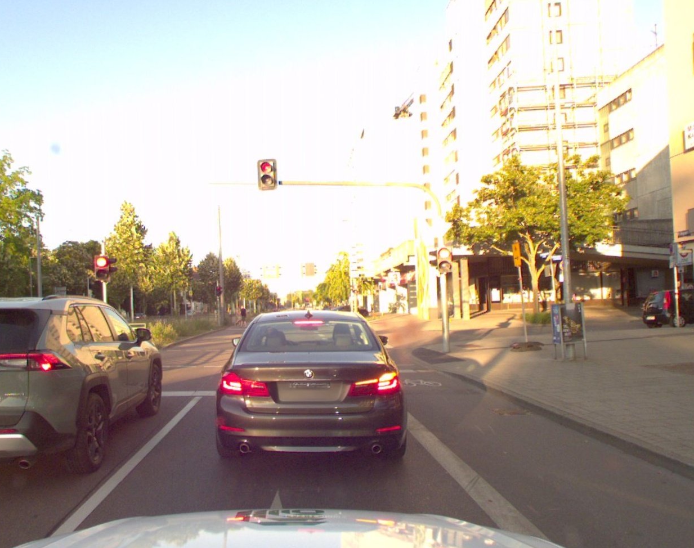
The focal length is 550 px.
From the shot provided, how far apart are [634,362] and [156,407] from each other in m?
9.35

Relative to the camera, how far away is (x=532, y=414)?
7.72 metres

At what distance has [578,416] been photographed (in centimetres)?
705

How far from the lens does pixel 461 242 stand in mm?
37785

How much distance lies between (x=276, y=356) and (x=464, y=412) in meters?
3.97

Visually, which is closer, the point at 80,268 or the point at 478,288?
the point at 478,288

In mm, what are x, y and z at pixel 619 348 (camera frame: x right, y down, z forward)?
(6623, 1872, 14659)

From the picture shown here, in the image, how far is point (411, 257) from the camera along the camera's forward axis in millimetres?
49287

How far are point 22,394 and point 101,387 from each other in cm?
123

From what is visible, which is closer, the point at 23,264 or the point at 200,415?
the point at 200,415

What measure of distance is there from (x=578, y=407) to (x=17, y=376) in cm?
673

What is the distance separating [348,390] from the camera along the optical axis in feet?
15.1

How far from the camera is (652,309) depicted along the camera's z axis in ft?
77.1

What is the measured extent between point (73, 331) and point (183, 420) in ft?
8.81

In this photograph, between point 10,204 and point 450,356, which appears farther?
point 10,204

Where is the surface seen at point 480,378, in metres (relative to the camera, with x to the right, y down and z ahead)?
(2.35, 1.93, 10.41)

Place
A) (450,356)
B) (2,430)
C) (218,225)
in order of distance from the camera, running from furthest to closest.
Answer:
1. (218,225)
2. (450,356)
3. (2,430)

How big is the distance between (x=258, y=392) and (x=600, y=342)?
14.2 m

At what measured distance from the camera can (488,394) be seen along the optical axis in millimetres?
9490

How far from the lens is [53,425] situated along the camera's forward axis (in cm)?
409

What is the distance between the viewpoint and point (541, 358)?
13.5 m

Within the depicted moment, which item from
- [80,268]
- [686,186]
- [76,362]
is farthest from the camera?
[80,268]

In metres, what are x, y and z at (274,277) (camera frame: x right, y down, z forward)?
(-10.56, 0.47, 74.67)
